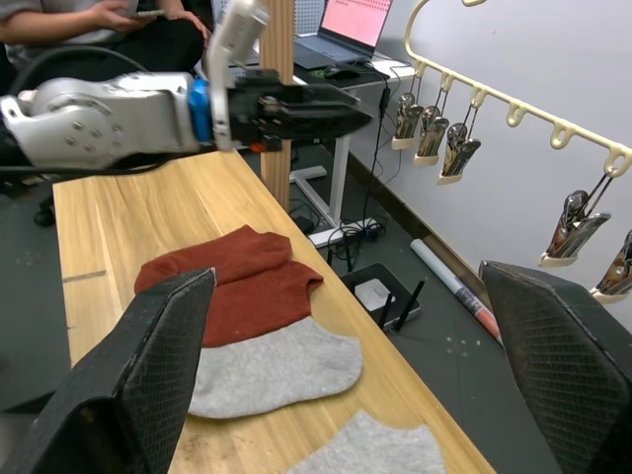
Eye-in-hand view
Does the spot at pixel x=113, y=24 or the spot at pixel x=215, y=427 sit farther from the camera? the spot at pixel x=113, y=24
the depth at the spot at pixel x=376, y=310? 47 inches
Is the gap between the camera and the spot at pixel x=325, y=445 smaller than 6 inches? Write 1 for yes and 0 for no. 0
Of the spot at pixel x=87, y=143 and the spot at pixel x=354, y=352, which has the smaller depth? the spot at pixel x=87, y=143
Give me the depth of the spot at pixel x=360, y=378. 15 inches
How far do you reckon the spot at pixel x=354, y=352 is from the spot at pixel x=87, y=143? 11 inches
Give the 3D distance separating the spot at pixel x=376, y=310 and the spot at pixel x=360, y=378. 33 inches
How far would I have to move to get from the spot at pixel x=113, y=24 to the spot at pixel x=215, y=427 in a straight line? 39 inches
